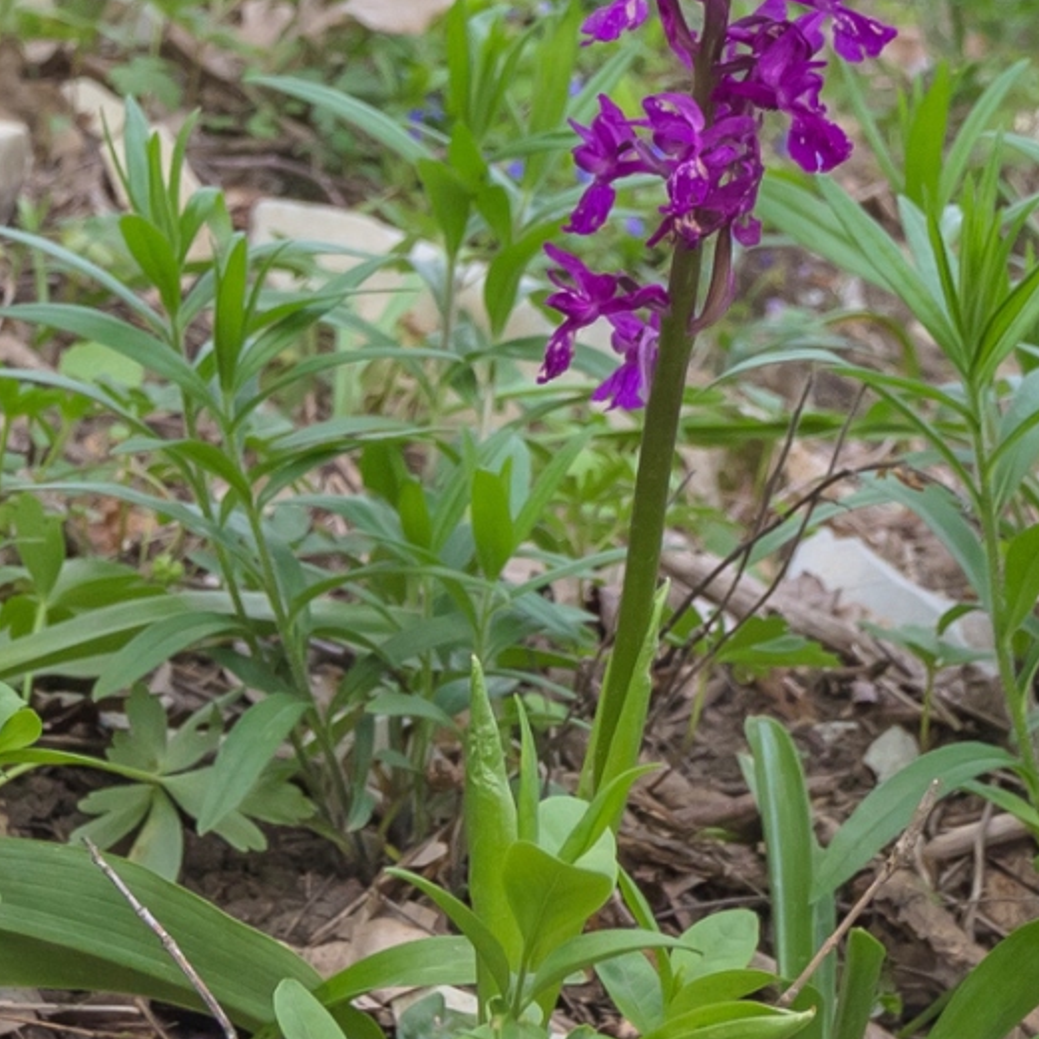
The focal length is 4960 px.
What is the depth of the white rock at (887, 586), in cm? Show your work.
Edge pixels: (798, 545), (992, 652)
Actual span ≈ 5.0 cm
Span in the image = sqrt((992 - 798)^2 + (652 - 545)^2) = 222 px
Depth = focal length * actual span / span in the image = 4960 * 5.0 / 222 = 111.7 cm
